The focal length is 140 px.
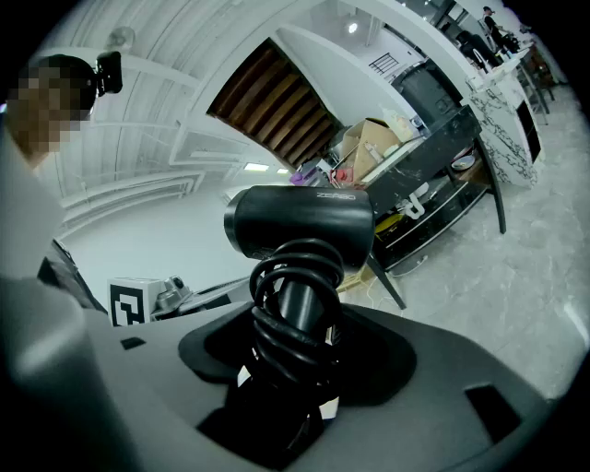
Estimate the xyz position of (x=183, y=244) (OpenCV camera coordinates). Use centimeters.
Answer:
(-155.3, 14.3, 165.4)

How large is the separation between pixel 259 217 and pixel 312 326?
80mm

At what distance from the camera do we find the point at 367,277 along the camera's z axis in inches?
41.19

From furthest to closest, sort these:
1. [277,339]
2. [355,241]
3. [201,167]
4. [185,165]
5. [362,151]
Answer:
1. [201,167]
2. [185,165]
3. [362,151]
4. [355,241]
5. [277,339]

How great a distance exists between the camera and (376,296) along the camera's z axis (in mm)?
973

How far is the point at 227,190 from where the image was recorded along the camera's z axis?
292.9cm

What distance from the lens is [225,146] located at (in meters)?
2.07

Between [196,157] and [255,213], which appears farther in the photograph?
[196,157]

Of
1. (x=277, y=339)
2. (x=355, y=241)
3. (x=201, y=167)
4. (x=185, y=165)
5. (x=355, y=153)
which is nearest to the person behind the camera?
(x=277, y=339)

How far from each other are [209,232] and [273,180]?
3529 millimetres

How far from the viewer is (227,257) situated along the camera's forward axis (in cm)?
206.1

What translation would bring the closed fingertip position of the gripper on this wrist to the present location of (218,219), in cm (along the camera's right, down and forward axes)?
(-136.4, -32.0, 223.3)

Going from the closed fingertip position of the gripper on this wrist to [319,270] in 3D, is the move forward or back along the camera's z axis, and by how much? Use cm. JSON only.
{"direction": "back", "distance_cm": 2.2}

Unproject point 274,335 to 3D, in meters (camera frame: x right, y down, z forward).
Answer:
(-0.011, 0.053, 0.063)

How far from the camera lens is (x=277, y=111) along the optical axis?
5.725 ft

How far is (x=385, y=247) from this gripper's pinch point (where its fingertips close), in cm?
104.8

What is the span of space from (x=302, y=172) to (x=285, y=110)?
1111 millimetres

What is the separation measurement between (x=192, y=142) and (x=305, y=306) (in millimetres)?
2382

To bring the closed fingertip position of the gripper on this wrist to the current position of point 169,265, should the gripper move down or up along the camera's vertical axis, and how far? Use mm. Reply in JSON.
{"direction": "down", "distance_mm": 330}

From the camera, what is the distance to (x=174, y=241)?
1.58 metres

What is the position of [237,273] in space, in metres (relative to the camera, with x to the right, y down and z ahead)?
(-0.886, 0.603, 2.032)

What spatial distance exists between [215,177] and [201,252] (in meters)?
1.73

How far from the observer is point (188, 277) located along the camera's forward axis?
4.844 feet

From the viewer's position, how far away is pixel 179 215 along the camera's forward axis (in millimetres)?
1798

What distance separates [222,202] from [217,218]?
501 mm

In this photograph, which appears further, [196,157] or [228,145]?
[228,145]
